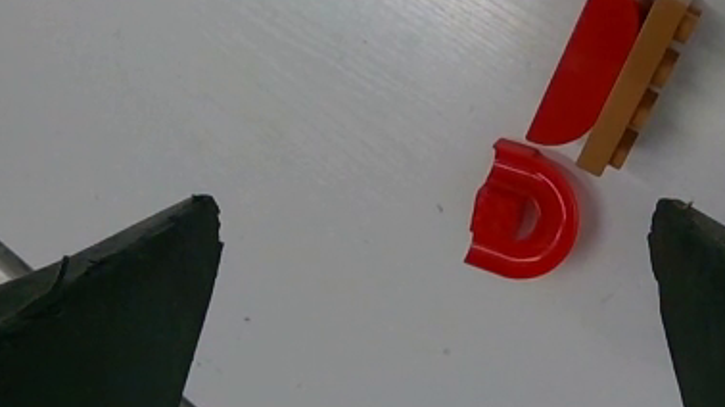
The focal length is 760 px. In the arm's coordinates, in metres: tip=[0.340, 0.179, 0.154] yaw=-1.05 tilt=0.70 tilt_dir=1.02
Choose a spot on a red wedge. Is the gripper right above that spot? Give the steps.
Red wedge: at (593, 52)
Going straight down, the gripper lands at: (570, 91)
Offset right in the picture ≈ 0.007 m
Offset up in the picture ≈ 0.014 m
Picture right, in the arm's axes = (cos(yaw), sin(yaw)) = (cos(-1.05), sin(-1.05)) = (0.498, -0.867)
Picture up, in the arm's axes = (-sin(yaw), cos(yaw)) = (0.867, 0.498)
Move = offset right × picture right + offset up × picture up = 0.007 × (0.498, -0.867) + 0.014 × (0.867, 0.498) = (0.016, 0.001) m
Goal = tip + move = (0.340, 0.179) + (0.016, 0.001) = (0.356, 0.180) m
Distance to move = √(0.016² + 0.001²) = 0.016 m
Lined up (within 0.02 m)? 0.016 < 0.02, so yes
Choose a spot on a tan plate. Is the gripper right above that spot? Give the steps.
Tan plate: at (643, 79)
Going straight down, the gripper lands at: (570, 91)
Offset right in the picture ≈ 0.023 m
Offset up in the picture ≈ 0.006 m
Picture right, in the arm's axes = (cos(yaw), sin(yaw)) = (cos(-1.05), sin(-1.05)) = (0.498, -0.867)
Picture up, in the arm's axes = (-sin(yaw), cos(yaw)) = (0.867, 0.498)
Move = offset right × picture right + offset up × picture up = 0.023 × (0.498, -0.867) + 0.006 × (0.867, 0.498) = (0.017, -0.017) m
Goal = tip + move = (0.340, 0.179) + (0.017, -0.017) = (0.357, 0.162) m
Distance to move = √(0.017² + (-0.017)²) = 0.024 m
Lined up (within 0.02 m)? 0.024 ≥ 0.02, so no
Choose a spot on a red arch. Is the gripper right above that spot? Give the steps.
Red arch: at (524, 212)
Going straight down, the gripper lands at: (570, 91)
Offset right in the picture ≈ -0.022 m
Offset up in the picture ≈ -0.054 m
Picture right, in the arm's axes = (cos(yaw), sin(yaw)) = (cos(-1.05), sin(-1.05)) = (0.498, -0.867)
Picture up, in the arm's axes = (-sin(yaw), cos(yaw)) = (0.867, 0.498)
Move = offset right × picture right + offset up × picture up = -0.022 × (0.498, -0.867) + (-0.054) × (0.867, 0.498) = (-0.058, -0.008) m
Goal = tip + move = (0.340, 0.179) + (-0.058, -0.008) = (0.282, 0.171) m
Distance to move = √((-0.058)² + (-0.008)²) = 0.059 m
Lined up (within 0.02 m)? 0.059 ≥ 0.02, so no
